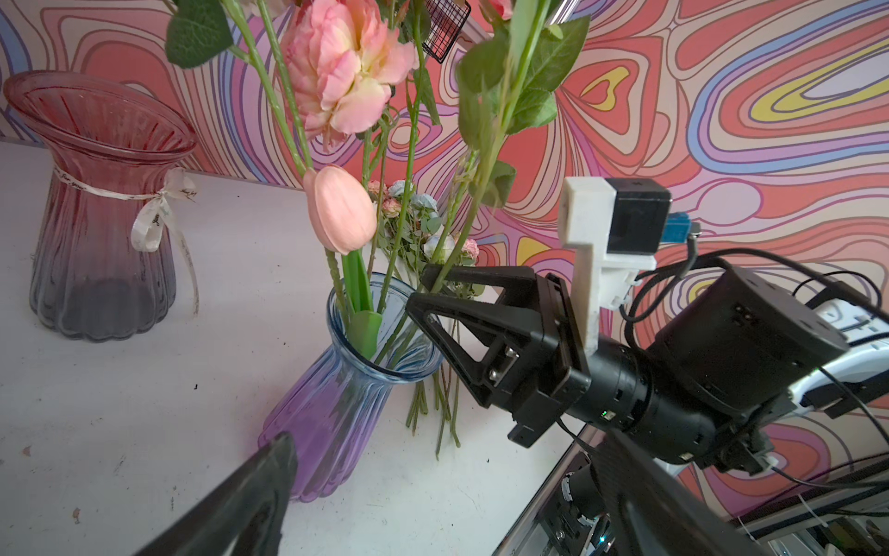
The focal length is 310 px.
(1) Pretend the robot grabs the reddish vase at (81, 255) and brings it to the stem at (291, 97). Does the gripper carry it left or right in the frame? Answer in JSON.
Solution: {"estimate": "right"}
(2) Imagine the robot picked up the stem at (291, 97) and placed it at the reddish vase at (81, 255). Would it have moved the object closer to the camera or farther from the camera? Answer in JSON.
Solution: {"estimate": "farther"}
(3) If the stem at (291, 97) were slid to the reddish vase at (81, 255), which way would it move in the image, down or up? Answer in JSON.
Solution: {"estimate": "down"}
